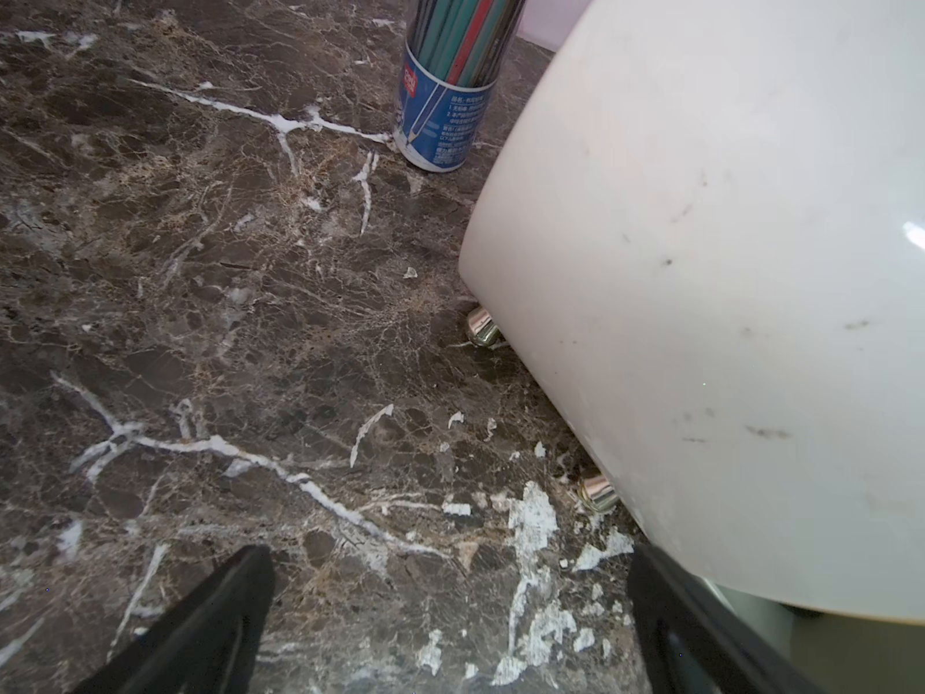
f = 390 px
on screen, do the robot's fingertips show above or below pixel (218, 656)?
above
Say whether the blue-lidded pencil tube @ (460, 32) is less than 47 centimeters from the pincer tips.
yes
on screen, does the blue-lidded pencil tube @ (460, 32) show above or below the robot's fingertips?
above
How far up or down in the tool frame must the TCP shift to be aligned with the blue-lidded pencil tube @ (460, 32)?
up 13.7 centimeters
